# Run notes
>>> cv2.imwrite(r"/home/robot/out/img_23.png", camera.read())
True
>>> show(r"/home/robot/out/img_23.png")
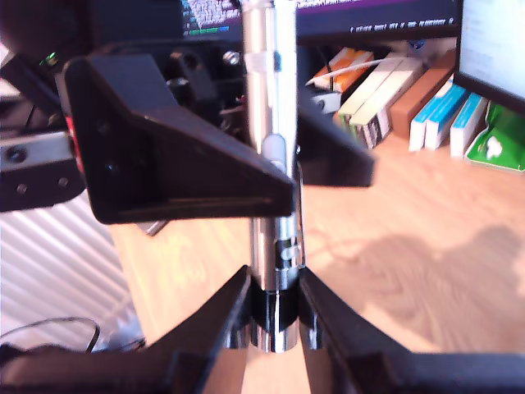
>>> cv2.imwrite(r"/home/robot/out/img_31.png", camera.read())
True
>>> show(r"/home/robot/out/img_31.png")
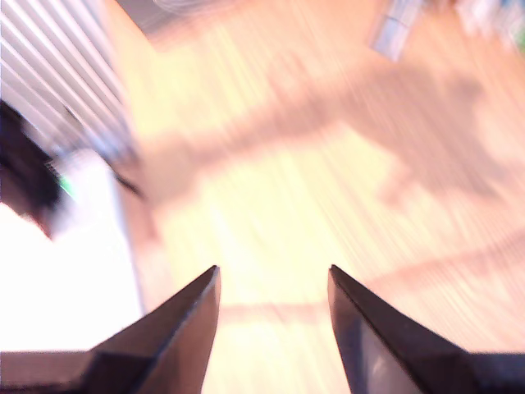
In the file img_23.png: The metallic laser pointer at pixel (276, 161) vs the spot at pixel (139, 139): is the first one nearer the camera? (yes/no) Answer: Yes.
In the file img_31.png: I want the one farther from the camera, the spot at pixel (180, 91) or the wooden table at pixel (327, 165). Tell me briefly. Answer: the spot at pixel (180, 91)
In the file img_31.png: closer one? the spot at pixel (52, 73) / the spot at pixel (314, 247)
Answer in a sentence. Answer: That would be the spot at pixel (314, 247).
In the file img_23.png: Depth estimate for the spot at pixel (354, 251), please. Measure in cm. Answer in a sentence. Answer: Its depth is about 47.4 centimeters.
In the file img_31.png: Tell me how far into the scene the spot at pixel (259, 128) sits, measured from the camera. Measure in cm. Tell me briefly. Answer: Looks like 47.5 centimeters.
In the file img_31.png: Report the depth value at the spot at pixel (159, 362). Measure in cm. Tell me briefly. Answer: Somewhere near 7.9 centimeters.
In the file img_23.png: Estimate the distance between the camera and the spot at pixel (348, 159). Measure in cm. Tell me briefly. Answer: 12.5 centimeters, roughly.
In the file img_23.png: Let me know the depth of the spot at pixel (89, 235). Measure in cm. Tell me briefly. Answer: Estimated at 93.7 centimeters.
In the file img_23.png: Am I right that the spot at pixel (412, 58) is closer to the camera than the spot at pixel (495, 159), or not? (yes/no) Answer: No.
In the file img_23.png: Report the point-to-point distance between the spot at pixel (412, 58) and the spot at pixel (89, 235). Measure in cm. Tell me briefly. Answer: Around 81.9 centimeters, point to point.
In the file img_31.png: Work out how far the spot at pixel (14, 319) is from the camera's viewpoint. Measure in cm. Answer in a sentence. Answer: That's 42.3 centimeters.
